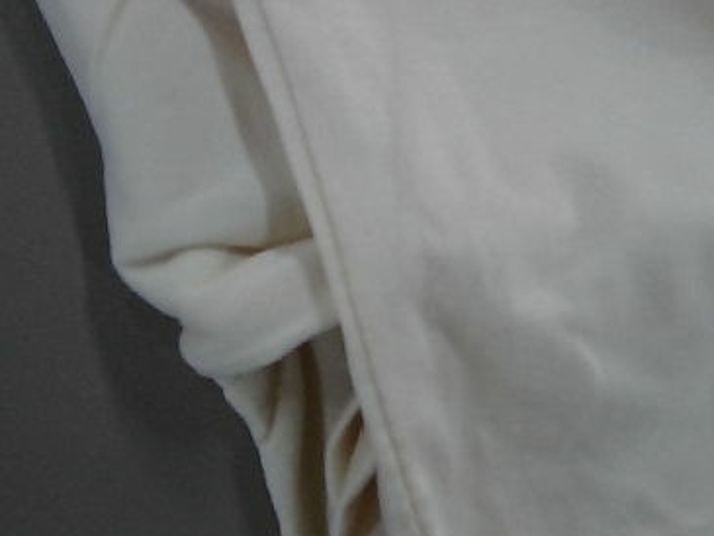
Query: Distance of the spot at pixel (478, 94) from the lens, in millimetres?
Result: That's 158 mm.
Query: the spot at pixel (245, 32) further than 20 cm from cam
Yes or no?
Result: no
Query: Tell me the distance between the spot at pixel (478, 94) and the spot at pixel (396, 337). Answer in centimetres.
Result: It comes to 4.6 cm.
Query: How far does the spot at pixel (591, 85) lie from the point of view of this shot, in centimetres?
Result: The depth is 16.5 cm.
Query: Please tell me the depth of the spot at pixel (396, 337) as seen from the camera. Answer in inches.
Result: About 5.8 in from the camera.
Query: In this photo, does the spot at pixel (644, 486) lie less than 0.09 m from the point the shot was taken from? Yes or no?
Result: no
